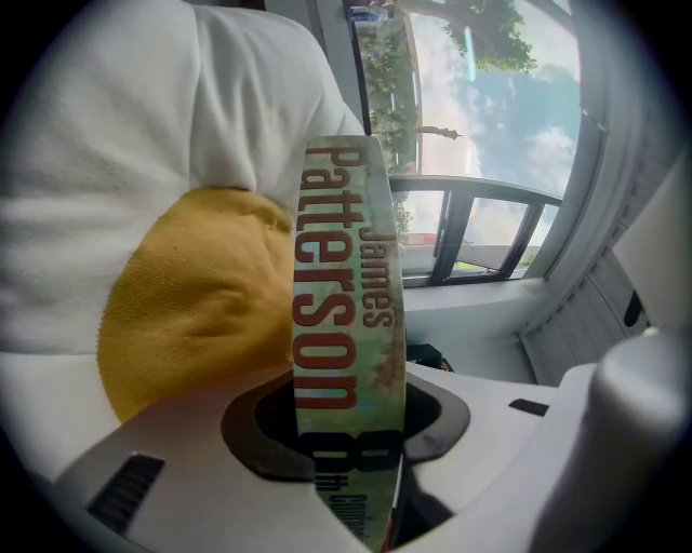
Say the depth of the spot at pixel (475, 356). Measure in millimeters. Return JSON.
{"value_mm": 1771}
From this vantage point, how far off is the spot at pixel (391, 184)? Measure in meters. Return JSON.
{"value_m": 0.905}
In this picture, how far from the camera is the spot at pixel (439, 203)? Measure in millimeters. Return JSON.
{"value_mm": 1019}
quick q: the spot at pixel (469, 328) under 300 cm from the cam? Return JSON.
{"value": true}
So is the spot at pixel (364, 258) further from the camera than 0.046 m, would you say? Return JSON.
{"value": true}
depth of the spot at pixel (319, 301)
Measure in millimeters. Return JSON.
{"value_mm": 65}
